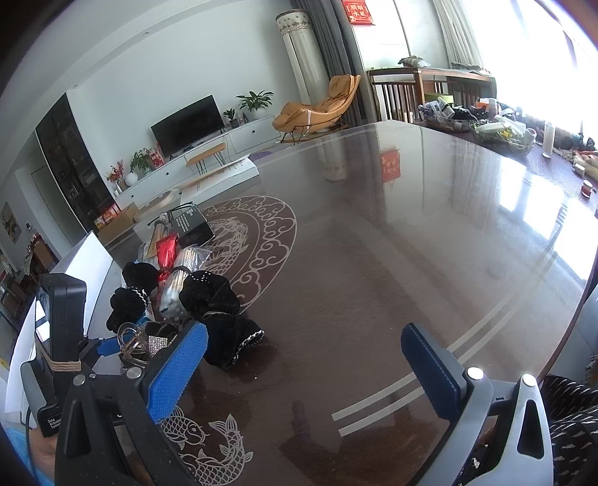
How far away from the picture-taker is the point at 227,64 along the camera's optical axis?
2.018m

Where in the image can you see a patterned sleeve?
[568,423]

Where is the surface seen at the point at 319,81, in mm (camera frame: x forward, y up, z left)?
(2147, 2073, -204)

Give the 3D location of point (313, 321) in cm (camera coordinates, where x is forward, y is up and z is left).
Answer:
(19.9, -5.8, -1.0)

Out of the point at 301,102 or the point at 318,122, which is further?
the point at 301,102

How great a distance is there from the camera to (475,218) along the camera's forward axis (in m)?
0.230

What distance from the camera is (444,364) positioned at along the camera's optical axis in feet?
0.224

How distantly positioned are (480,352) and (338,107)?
223.2 cm

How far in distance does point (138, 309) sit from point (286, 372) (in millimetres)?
194

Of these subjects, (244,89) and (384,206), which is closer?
(384,206)

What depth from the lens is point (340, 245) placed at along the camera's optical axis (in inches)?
10.27

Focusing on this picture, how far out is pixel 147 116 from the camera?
204.0 cm

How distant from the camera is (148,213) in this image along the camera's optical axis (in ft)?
7.321

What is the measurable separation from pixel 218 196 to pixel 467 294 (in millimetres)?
498

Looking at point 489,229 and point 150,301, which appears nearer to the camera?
point 489,229

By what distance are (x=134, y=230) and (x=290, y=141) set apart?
85.83 inches

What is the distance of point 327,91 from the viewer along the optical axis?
223.9 cm

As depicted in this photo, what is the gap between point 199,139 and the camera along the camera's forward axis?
245.2 centimetres
